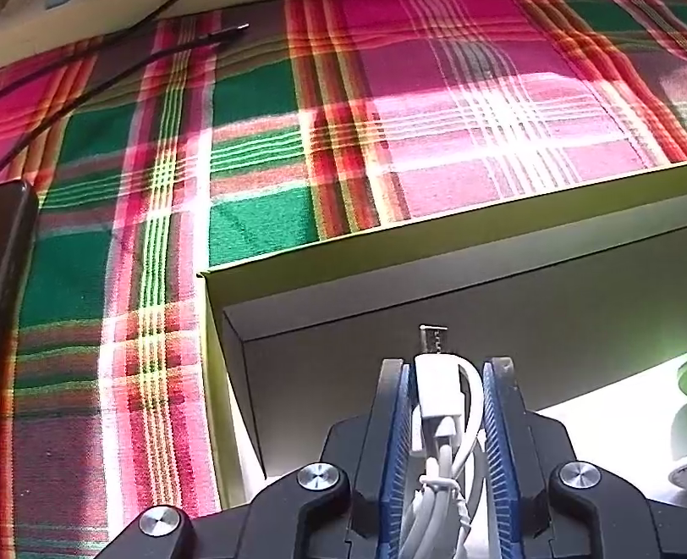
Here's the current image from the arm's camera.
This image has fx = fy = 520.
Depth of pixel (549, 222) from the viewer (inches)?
Close to 5.2 in.
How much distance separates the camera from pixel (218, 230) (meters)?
Approximately 0.173 m.
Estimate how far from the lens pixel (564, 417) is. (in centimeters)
It's 12.6 cm away.
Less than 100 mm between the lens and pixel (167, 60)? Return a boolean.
false
